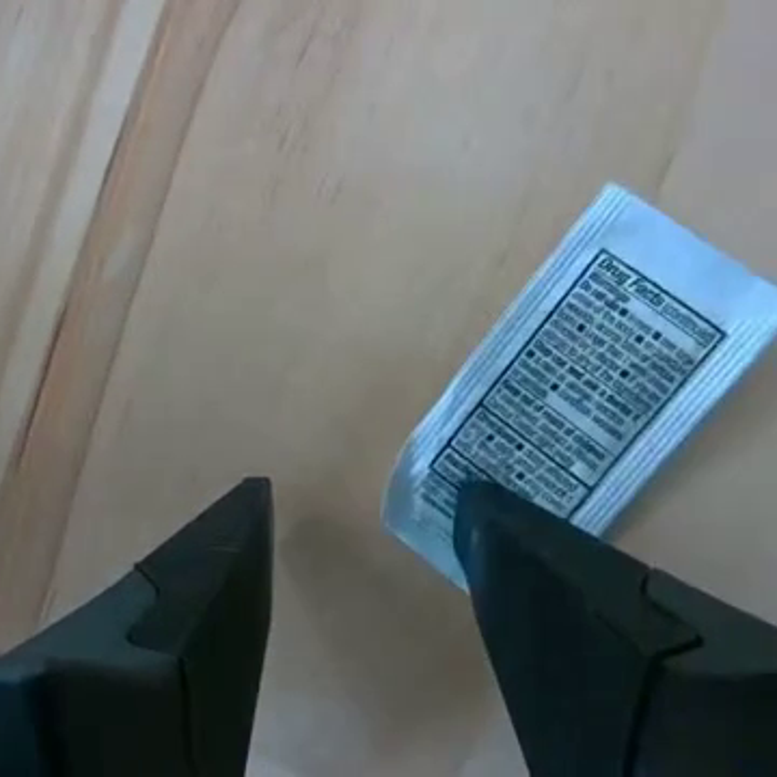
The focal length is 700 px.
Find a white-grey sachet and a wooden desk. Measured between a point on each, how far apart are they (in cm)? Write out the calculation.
White-grey sachet: at (596, 387), depth ≈ 9.3 cm
Wooden desk: at (266, 195), depth ≈ 10.4 cm
Offset across the image ≈ 5.3 cm
Depth offset = 10.4 − 9.3 = 1.1 cm
Straight-line distance = √(offset across the image² + depth offset²) = √(5.3² + 1.1²) = 5.4 cm
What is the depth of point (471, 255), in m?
0.099
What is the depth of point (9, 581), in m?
0.110
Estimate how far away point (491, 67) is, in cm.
9.9
